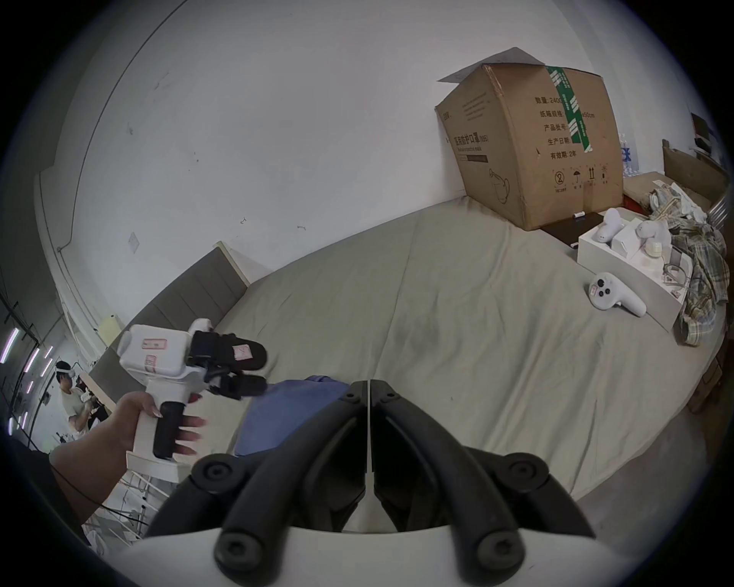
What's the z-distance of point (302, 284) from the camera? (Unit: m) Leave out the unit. 0.878
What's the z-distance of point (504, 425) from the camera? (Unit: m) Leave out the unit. 0.206
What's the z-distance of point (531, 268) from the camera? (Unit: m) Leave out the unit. 0.396
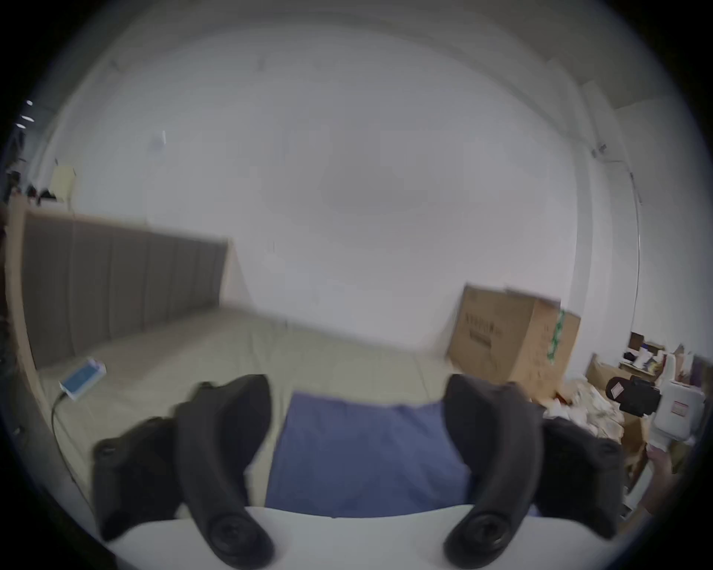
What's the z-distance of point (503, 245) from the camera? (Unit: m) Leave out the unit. 1.263
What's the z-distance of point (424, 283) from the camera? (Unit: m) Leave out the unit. 1.259
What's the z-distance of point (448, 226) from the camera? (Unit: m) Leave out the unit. 1.228
